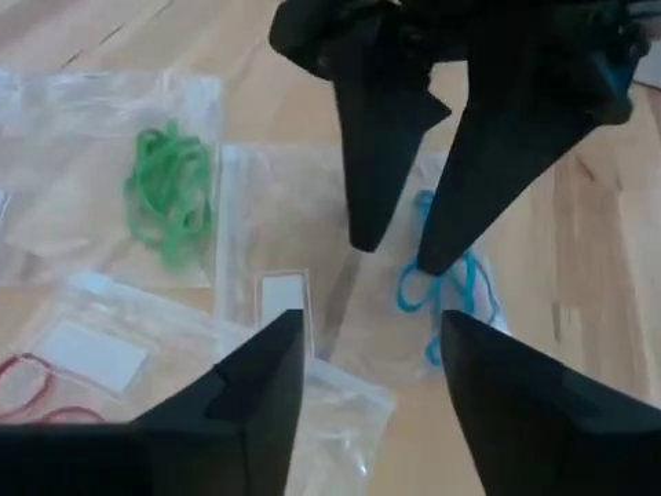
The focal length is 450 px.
(1) If I'm looking through this camera, how far away is the surface at (324, 134), in cm? Roughly is fine.
Solution: The scene depth at the surface at (324, 134) is 31 centimetres.
(2) If I'm looking through this camera, how far away is the surface at (248, 44), in cm? Roughly is fine.
Solution: The scene depth at the surface at (248, 44) is 36 centimetres.
(3) If I'm looking through this camera, how far away is the surface at (350, 365), in cm? Roughly is fine.
Solution: The scene depth at the surface at (350, 365) is 22 centimetres.
(4) If I'm looking through this camera, how far away is the surface at (291, 288), in cm? Roughly is fine.
Solution: The scene depth at the surface at (291, 288) is 24 centimetres.
